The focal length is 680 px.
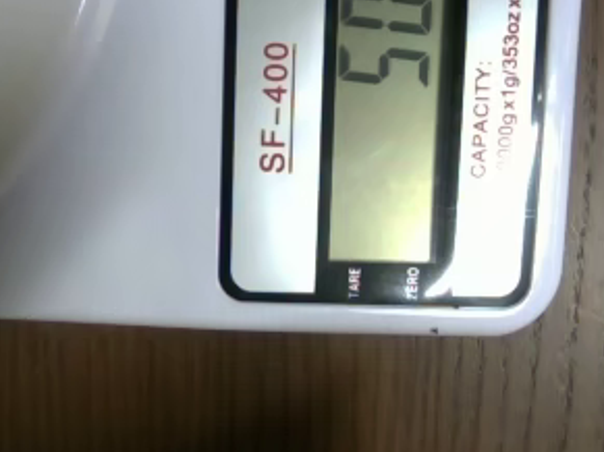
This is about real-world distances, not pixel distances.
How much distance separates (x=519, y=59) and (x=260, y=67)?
45 millimetres

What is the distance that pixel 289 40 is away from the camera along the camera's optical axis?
0.397 feet

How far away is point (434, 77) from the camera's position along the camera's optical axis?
12.4 cm

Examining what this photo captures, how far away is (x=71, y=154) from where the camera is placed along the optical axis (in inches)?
4.61

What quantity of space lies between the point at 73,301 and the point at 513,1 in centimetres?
9.4

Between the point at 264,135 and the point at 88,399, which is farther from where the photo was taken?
the point at 88,399

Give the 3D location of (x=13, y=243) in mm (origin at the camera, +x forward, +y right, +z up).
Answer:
(117, -52, -3)

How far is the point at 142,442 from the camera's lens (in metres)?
0.14

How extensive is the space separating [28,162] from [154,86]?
26 millimetres

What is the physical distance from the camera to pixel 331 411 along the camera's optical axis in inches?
5.63

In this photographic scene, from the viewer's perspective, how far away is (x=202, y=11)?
0.390ft

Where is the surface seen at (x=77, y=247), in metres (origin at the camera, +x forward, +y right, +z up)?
(0.118, -0.040, -0.004)

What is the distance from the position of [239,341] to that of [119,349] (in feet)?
0.09

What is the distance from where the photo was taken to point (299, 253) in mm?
122

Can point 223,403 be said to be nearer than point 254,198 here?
No

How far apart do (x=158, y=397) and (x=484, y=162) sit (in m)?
0.08

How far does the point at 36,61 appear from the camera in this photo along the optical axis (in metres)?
0.11

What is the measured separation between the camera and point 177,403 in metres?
0.14

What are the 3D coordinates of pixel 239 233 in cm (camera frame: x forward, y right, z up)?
(12.0, -1.1, -0.1)

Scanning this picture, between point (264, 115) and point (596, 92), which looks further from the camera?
point (596, 92)
